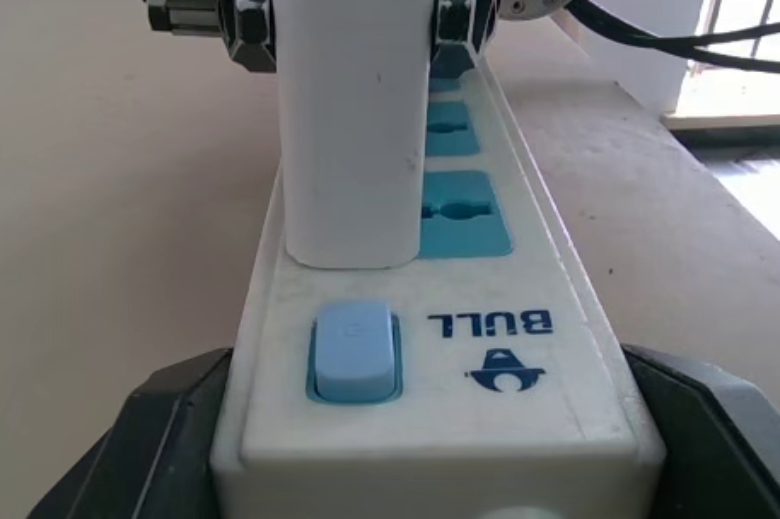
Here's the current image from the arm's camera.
Q: What does the blue switch measure across?
A: 12 millimeters
Q: What distance is the white charger from the camera at?
A: 94 millimeters
